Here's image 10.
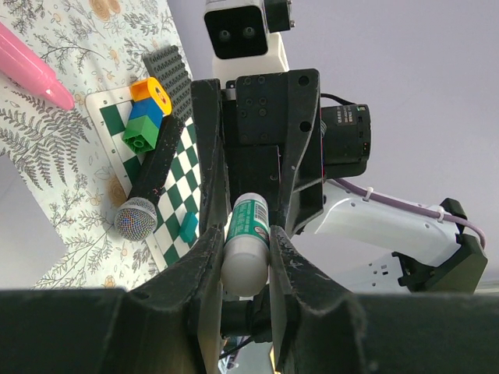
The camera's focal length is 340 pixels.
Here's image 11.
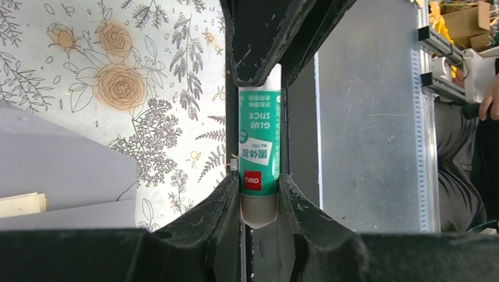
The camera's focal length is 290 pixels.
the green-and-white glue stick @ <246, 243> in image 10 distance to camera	126 mm
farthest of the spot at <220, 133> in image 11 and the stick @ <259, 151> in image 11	The spot at <220, 133> in image 11
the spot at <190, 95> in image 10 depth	665 mm
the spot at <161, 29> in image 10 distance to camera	628 mm
